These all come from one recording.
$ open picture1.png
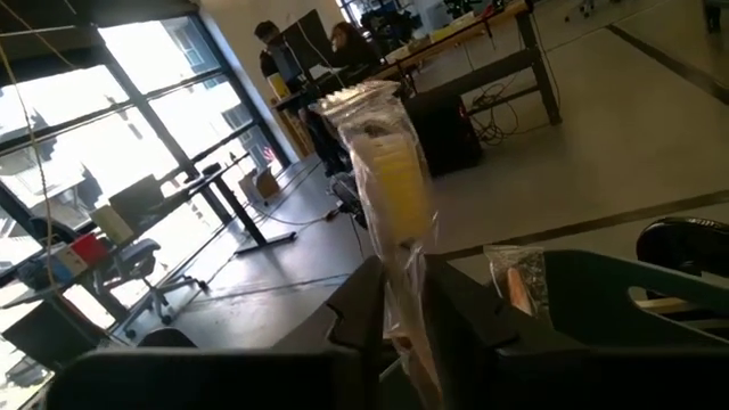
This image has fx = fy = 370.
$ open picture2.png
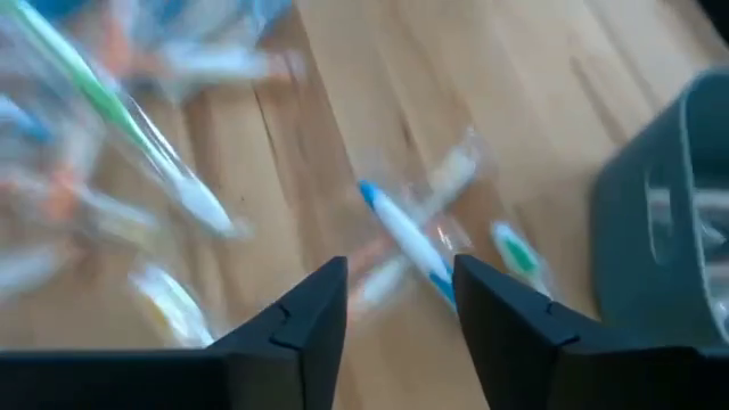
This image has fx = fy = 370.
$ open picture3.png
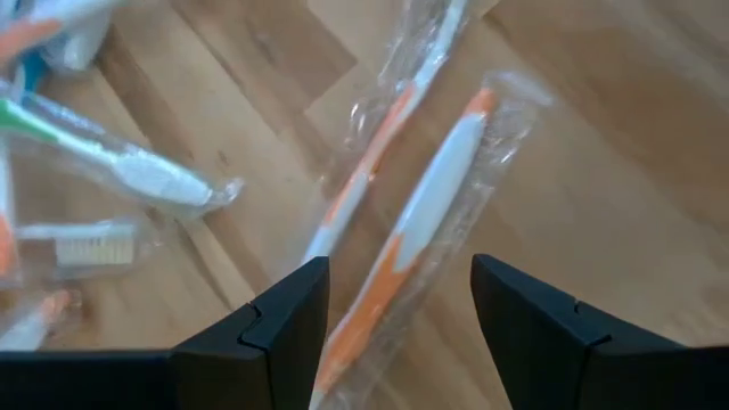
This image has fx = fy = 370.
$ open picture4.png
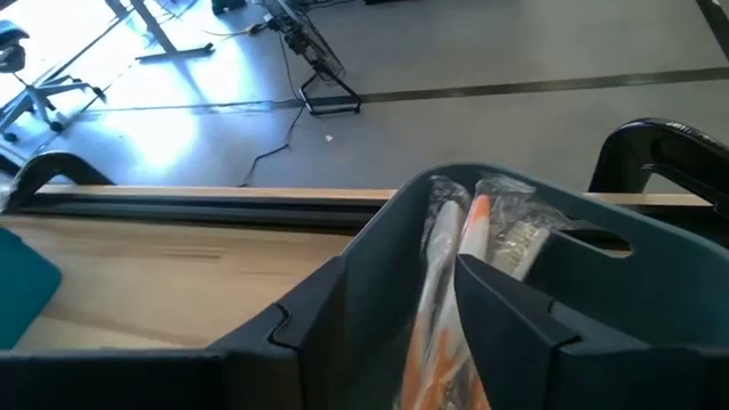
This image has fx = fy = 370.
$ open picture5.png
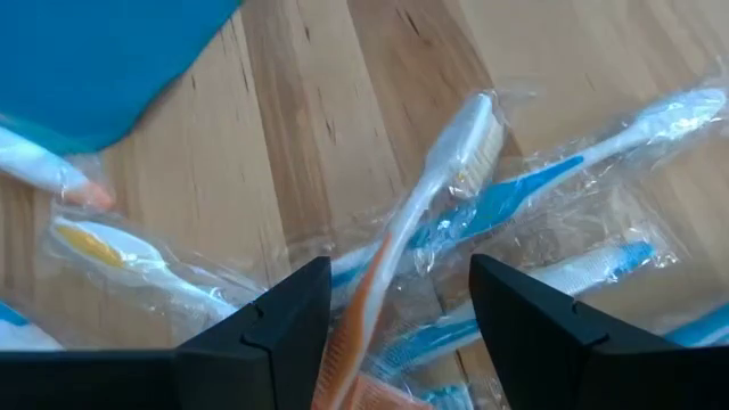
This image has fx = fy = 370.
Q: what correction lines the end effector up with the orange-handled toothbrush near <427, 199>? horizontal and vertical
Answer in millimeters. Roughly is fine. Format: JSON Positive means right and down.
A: {"right_mm": 5, "down_mm": -20}
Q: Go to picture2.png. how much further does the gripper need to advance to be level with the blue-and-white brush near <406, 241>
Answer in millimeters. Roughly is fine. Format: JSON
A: {"estimate_mm": 92}
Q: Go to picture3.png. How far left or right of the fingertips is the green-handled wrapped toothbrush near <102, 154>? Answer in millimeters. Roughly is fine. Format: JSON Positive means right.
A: {"right_mm": -106}
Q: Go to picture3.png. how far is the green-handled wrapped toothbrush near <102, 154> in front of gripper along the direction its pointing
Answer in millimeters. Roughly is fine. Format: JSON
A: {"estimate_mm": 32}
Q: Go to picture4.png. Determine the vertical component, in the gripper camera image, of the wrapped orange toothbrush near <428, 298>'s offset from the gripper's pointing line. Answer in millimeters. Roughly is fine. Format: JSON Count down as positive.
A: {"down_mm": 40}
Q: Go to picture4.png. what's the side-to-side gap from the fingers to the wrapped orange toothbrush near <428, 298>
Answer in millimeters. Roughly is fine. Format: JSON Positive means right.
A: {"right_mm": 14}
